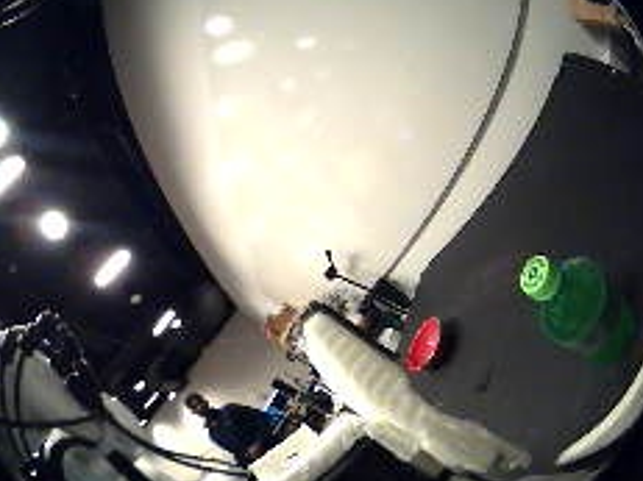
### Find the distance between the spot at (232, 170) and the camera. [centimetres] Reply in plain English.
139.8 cm.

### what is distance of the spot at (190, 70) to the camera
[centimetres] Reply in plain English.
The camera is 92.9 cm from the spot at (190, 70).

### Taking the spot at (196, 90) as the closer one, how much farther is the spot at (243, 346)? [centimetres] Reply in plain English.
385.9 cm more distance.

